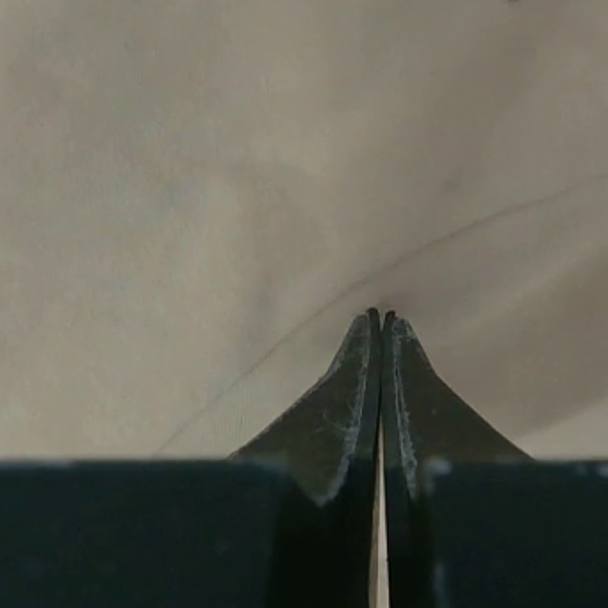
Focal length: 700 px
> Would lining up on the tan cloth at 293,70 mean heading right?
Nope.
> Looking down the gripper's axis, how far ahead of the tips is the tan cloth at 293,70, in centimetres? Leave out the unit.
3.9
